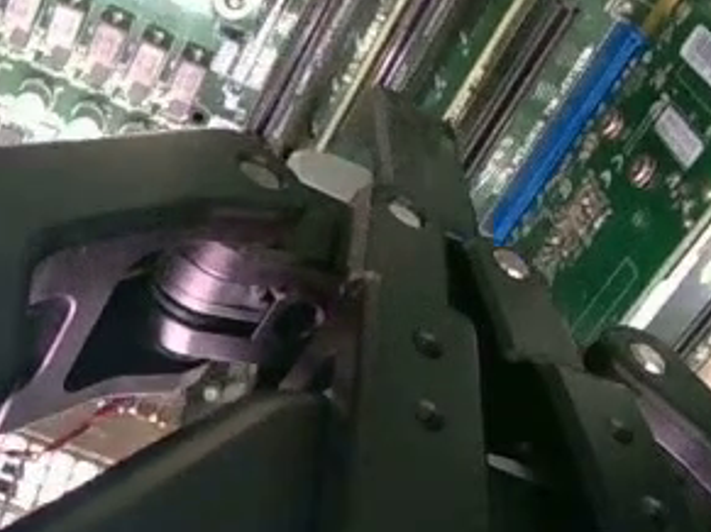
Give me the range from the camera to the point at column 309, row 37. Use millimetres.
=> approx. 227 millimetres
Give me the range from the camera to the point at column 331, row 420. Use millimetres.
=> approx. 87 millimetres
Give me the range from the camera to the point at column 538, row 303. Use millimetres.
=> approx. 126 millimetres
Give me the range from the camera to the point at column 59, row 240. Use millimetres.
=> approx. 89 millimetres
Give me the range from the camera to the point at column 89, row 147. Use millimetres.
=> approx. 102 millimetres
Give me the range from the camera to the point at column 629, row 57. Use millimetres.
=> approx. 222 millimetres
